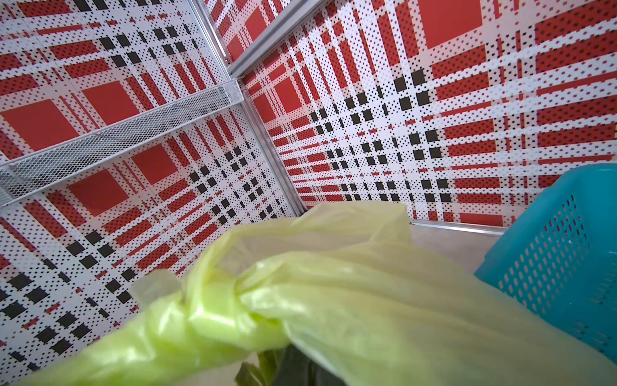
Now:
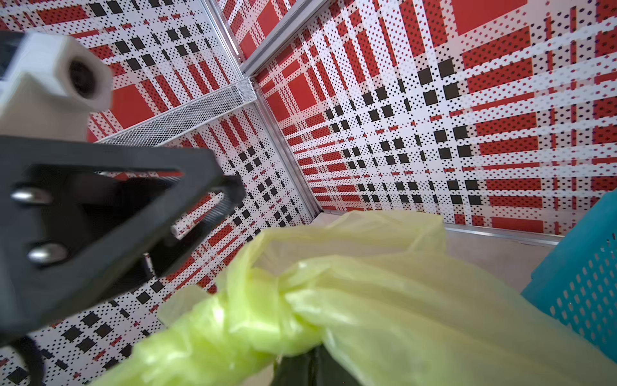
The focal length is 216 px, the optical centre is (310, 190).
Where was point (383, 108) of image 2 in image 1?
[363, 112]
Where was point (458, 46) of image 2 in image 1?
[427, 59]
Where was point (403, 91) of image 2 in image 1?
[381, 96]
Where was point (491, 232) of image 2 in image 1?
[459, 227]
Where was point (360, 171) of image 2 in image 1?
[342, 171]
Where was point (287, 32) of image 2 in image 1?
[274, 37]
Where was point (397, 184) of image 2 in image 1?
[377, 184]
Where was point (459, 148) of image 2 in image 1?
[431, 149]
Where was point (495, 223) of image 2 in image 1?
[463, 218]
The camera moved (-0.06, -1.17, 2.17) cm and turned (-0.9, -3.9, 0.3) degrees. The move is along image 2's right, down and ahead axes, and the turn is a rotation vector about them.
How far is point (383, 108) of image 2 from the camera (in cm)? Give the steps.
In image 1: (363, 112)
Lens distortion: small
With the camera's turn undone = (363, 112) rotated by (0.9, 3.9, -0.3) degrees = (379, 106)
Parallax in x = 379 - 383 = -4 px, too small to triangulate
Estimated depth ~ 42.7 cm
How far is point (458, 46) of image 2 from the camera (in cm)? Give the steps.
In image 1: (427, 59)
Lens distortion: small, but non-square pixels can throw off triangulation
Estimated depth ~ 30.5 cm
